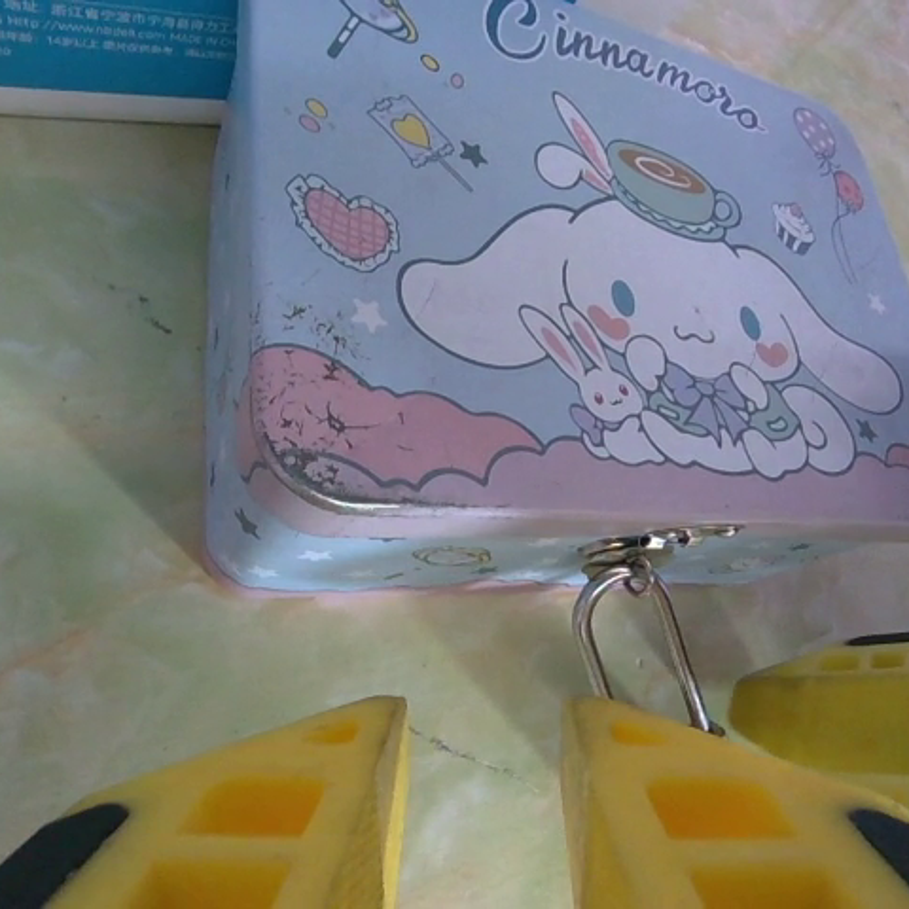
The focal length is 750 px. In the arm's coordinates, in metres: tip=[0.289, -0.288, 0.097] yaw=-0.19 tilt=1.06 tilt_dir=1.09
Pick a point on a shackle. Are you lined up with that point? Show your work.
Shackle: pixel (637, 635)
Spot straight below the gripper: (310, 743)
Error right in the image ≈ 0.090 m
Error up in the image ≈ 0.034 m
Image right, in the arm's axes = (cos(yaw), sin(yaw)) = (cos(-0.19), sin(-0.19)) = (0.982, -0.189)
Image up, in the arm's axes = (-sin(yaw), cos(yaw)) = (0.189, 0.982)
Move = error right × image right + error up × image up = 0.090 × (0.982, -0.189) + 0.034 × (0.189, 0.982) = (0.095, 0.016) m
Goal = tip + move = (0.289, -0.288) + (0.095, 0.016) = (0.384, -0.272) m
Distance to move = √(0.095² + 0.016²) = 0.096 m
Lined up (within 0.02 m)? 0.096 ≥ 0.02, so no
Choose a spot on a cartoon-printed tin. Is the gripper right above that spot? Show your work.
Cartoon-printed tin: pixel (589, 305)
Spot straight below the gripper: (310, 743)
Error right in the image ≈ 0.025 m
Error up in the image ≈ 0.073 m
Image right, in the arm's axes = (cos(yaw), sin(yaw)) = (cos(-0.19), sin(-0.19)) = (0.982, -0.189)
Image up, in the arm's axes = (-sin(yaw), cos(yaw)) = (0.189, 0.982)
Move = error right × image right + error up × image up = 0.025 × (0.982, -0.189) + 0.073 × (0.189, 0.982) = (0.038, 0.067) m
Goal = tip + move = (0.289, -0.288) + (0.038, 0.067) = (0.327, -0.221) m
Distance to move = √(0.038² + 0.067²) = 0.077 m
Lined up (within 0.02 m)? 0.077 ≥ 0.02, so no
